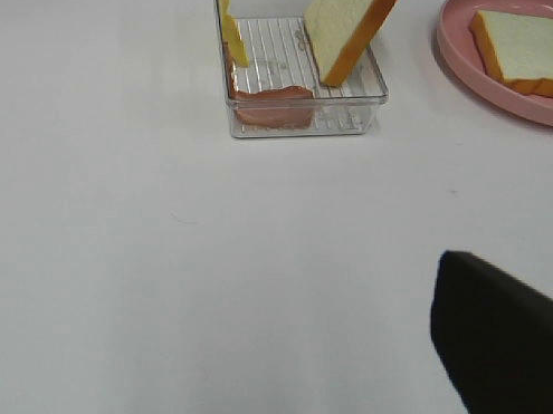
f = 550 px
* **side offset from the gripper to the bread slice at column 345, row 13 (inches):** right: 4.9
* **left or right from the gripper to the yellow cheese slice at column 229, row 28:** right
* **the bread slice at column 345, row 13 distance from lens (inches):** 19.4
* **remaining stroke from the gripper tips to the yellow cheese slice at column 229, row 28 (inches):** 16.8
